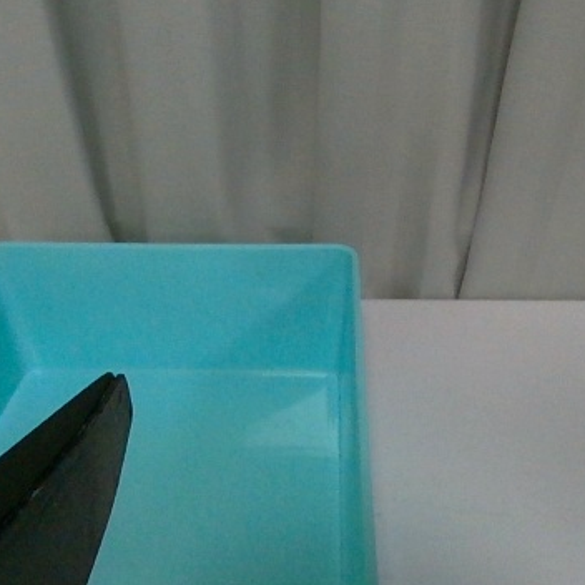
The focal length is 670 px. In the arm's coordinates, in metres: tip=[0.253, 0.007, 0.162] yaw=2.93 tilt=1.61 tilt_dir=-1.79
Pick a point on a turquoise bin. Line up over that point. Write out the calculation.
Turquoise bin: at (240, 524)
Spot straight below the gripper: below the picture
Offset right in the picture ≈ -0.051 m
Offset up in the picture ≈ 0.172 m
Picture right, in the arm's axes = (cos(yaw), sin(yaw)) = (cos(2.93), sin(2.93)) = (-0.978, 0.210)
Picture up, in the arm's axes = (-sin(yaw), cos(yaw)) = (-0.210, -0.978)
Move = offset right × picture right + offset up × picture up = -0.051 × (-0.978, 0.210) + 0.172 × (-0.210, -0.978) = (0.014, -0.179) m
Target = tip + move = (0.253, 0.007) + (0.014, -0.179) = (0.267, -0.172) m
Distance to move = √(0.014² + (-0.179)²) = 0.180 m
Lined up already (within 0.02 m)? 0.180 ≥ 0.02, so no
